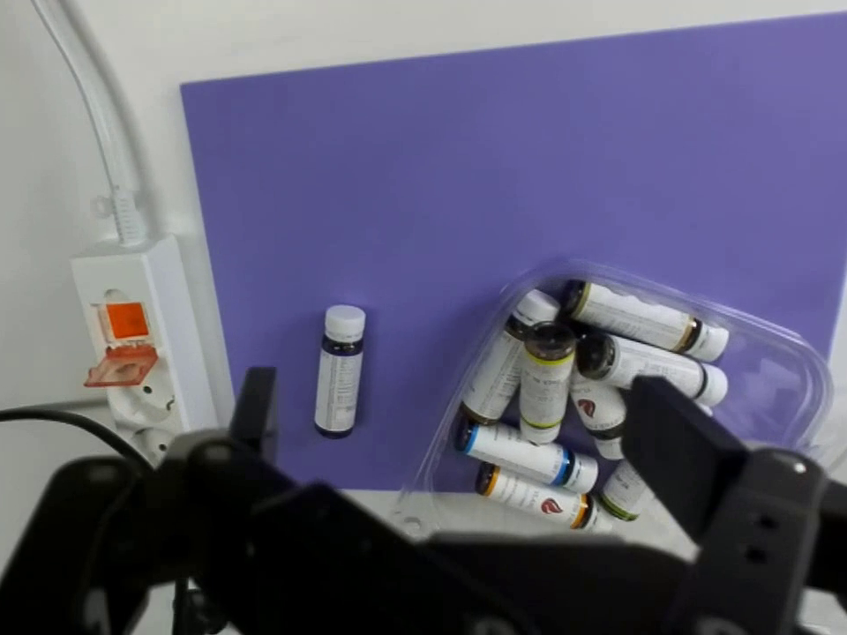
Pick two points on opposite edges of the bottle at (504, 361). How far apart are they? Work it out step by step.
True size ≈ 8.0 cm
Endpoints: (474, 420), (542, 292)
Size in the image = √((542 − 474)² + (420 − 292)²) = 145 px
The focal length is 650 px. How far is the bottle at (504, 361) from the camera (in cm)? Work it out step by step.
Distance from the camera = focal length × true size / size in the image = 650 × 8.0 / 145 = 35.9 cm
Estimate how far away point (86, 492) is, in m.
0.102
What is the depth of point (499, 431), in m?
0.365
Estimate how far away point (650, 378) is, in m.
0.148
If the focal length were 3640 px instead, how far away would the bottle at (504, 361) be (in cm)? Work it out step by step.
Distance from the camera = focal length × true size / size in the image = 3640 × 8.0 / 145 = 200.8 cm
